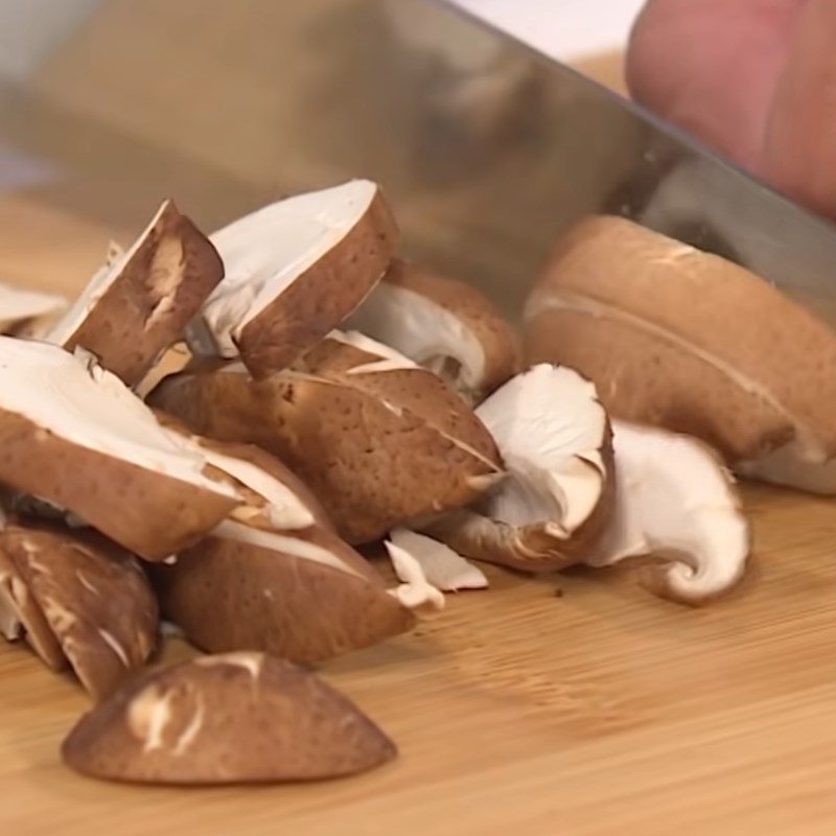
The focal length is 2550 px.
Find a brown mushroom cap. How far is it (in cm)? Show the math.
Pixel: (350, 433)
Edge pixels: (162, 382), (497, 473)
Span in pixels = sqrt((497 - 162)^2 + (473 - 382)^2) = 347 px
Actual span ≈ 4.3 cm
Distance from the camera = focal length * actual span / span in pixels = 2550 * 4.3 / 347 = 31.6 cm
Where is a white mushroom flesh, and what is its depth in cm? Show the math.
Pixel: (275, 255)
Edge pixels: (191, 339), (367, 180)
Span in pixels = sqrt((367 - 191)^2 + (339 - 180)^2) = 237 px
Actual span ≈ 3.1 cm
Distance from the camera = focal length * actual span / span in pixels = 2550 * 3.1 / 237 = 33.4 cm
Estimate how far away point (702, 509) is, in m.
0.316
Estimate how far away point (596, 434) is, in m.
0.314
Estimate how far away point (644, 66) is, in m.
0.426
